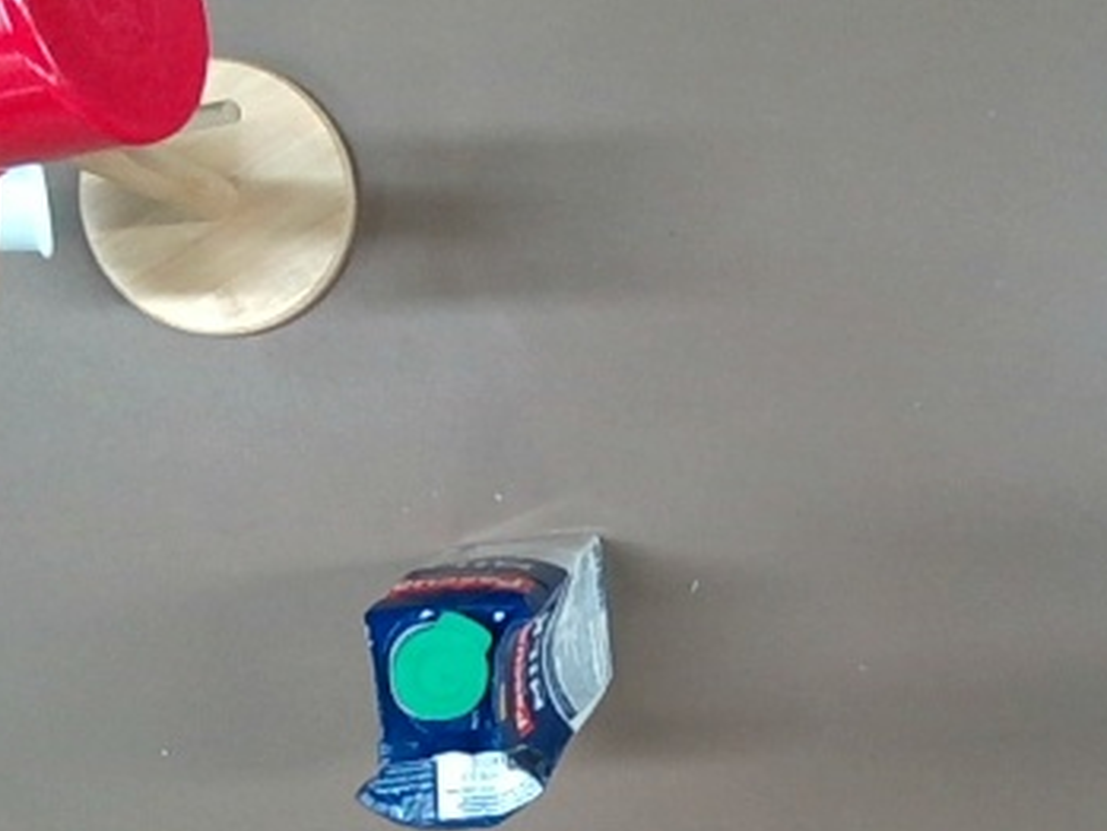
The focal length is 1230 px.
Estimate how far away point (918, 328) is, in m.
0.589
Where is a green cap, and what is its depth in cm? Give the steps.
Position in the image: (445, 654)
Endpoints: (440, 613), (440, 721)
Apparent size = 721 - 613 = 108 px
Actual size: about 3.5 cm
Depth = focal length * actual size / apparent size = 1230 * 3.5 / 108 = 39.9 cm
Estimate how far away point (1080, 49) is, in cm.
57.6
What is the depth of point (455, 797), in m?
0.405
